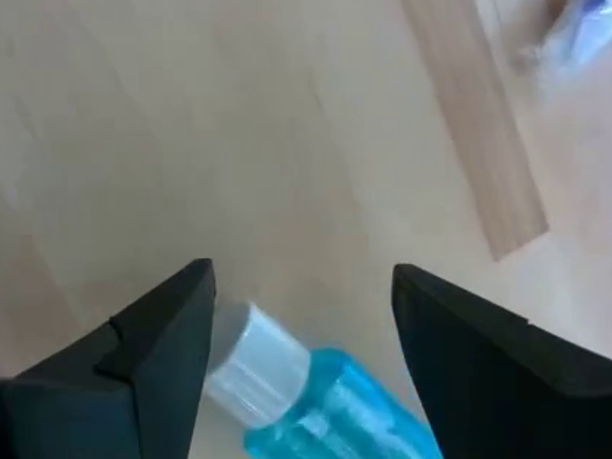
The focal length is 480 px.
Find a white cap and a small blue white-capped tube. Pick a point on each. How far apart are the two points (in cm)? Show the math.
White cap: at (260, 349), depth: about 11.5 cm
Small blue white-capped tube: at (338, 399), depth: about 11.5 cm
Offset in the image plane: about 2.2 cm
Depth offset = 11.5 - 11.5 = 0.0 cm
Total distance = sqrt(offset in the image plane^2 + depth offset^2) = sqrt(2.2^2 + 0.0^2) = 2.2 cm
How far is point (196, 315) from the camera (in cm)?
8.8
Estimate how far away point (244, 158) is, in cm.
12.0
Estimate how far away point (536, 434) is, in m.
0.060
